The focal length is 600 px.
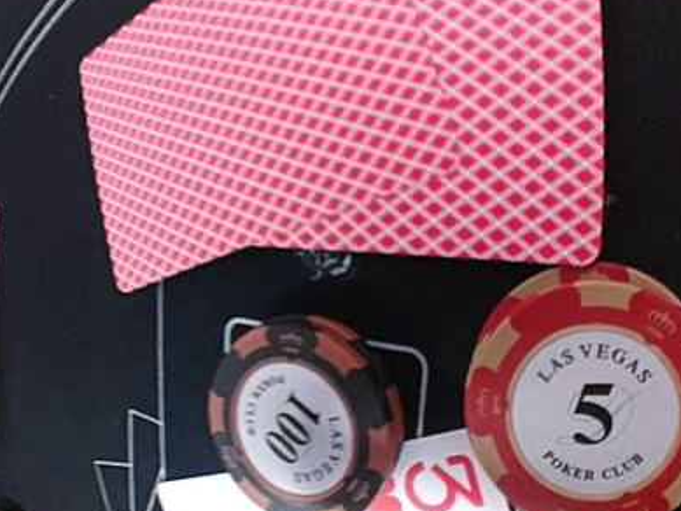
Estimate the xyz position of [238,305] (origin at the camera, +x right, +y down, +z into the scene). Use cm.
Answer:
(-2.1, 1.0, 12.5)

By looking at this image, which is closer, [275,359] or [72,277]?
[275,359]

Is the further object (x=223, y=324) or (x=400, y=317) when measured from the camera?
(x=223, y=324)

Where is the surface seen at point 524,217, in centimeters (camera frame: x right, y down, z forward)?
(2.9, -0.6, 9.1)

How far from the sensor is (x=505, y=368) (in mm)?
87

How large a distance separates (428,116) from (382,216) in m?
0.02

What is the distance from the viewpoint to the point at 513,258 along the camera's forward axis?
0.09 m

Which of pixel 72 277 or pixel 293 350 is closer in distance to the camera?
pixel 293 350

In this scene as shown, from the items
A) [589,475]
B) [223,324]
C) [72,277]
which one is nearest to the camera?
[589,475]

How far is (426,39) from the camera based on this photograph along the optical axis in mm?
98

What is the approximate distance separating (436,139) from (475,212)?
0.01m

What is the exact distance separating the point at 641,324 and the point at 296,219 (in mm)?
64

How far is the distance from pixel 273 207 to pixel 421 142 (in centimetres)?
3.2

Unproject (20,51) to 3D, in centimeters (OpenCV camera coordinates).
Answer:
(-10.2, -6.7, 16.7)

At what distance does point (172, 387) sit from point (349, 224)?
0.06 meters

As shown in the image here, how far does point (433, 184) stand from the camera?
0.10 m

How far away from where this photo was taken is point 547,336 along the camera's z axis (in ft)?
0.28

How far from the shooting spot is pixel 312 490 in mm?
106

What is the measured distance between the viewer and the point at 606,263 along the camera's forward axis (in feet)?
0.28

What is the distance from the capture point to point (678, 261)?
0.08m

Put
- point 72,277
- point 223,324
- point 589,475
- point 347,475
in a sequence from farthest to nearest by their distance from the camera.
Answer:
point 72,277
point 223,324
point 347,475
point 589,475

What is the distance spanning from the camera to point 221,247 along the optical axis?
0.12 metres

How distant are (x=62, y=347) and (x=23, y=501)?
2.77 inches
